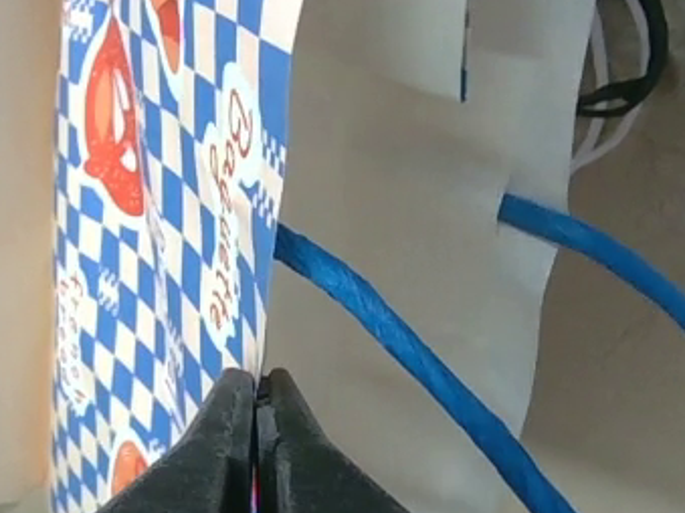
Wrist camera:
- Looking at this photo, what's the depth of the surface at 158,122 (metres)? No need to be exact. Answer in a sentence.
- The surface at 158,122 has a depth from the camera of 0.17 metres.
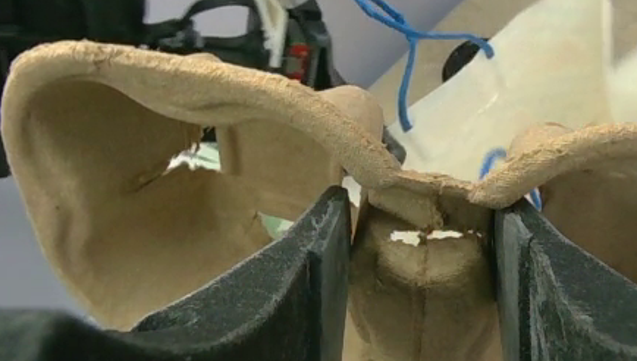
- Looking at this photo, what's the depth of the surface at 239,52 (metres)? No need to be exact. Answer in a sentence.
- The surface at 239,52 has a depth from the camera of 0.34 metres.
